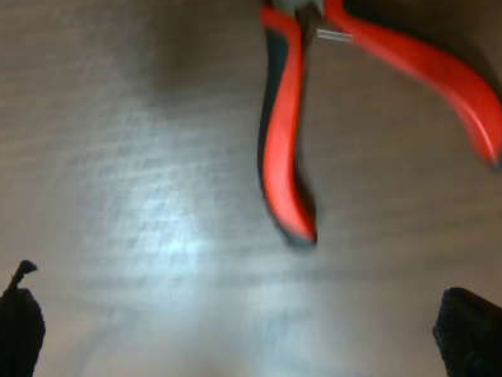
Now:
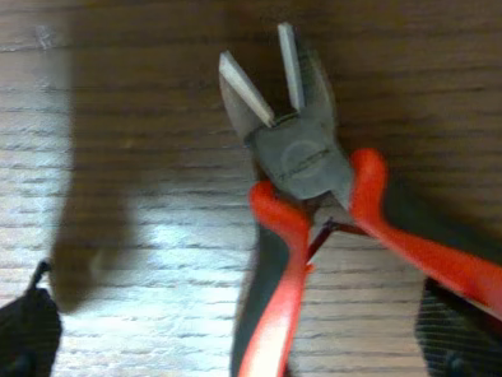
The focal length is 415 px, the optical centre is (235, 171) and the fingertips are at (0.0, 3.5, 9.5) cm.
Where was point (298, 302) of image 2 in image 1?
[300, 87]
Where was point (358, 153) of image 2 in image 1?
out of view
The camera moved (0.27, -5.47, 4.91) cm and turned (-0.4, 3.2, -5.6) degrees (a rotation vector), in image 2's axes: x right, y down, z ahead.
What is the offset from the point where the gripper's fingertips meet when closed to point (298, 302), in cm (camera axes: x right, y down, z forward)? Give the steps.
Match in image 1: (300, 87)
Lens distortion: small
Without the rotation = (300, 87) rotated by (0.4, -3.2, 5.6) degrees = (284, 90)
Disparity in y = 90 - 302 = -212 px
Pixels from centre = 90 - 171 = -81 px
Depth = (focal length × move down - pixels from centre × move ahead) / disparity = (415 × (-5.47) - (-81) × 4.91) / (-212) = (-2270.05 - (-397.71)) / (-212) = -1872.34 / (-212) = 8.8 cm
Right of the camera = (x - centre x) × depth / focal length = (298 - 235) × 8.8 / 415 = 1.3 cm
Down from the camera = (y - centre y) × depth / focal length = (302 - 171) × 8.8 / 415 = 2.8 cm
Offset = (right, down, depth) - fingertips = (1.3, 2.8, 8.8) - (0.0, 3.5, 9.5) = (1.3, -0.7, -0.7) cm
Between the fingers? yes
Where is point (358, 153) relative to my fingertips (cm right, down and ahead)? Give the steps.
Match in image 1: out of view, so can't triangulate
Estimated depth ≈ 7.8 cm
Right of the camera = (x - centre x) × depth / focal length = (358 - 235) × 7.8 / 415 = 2.3 cm
Down from the camera = (y - centre y) × depth / focal length = (153 - 171) × 7.8 / 415 = -0.3 cm
Offset = (right, down, depth) - fingertips = (2.3, -0.3, 7.8) - (0.0, 3.5, 9.5) = (2.3, -3.8, -1.7) cm
Between the fingers? no
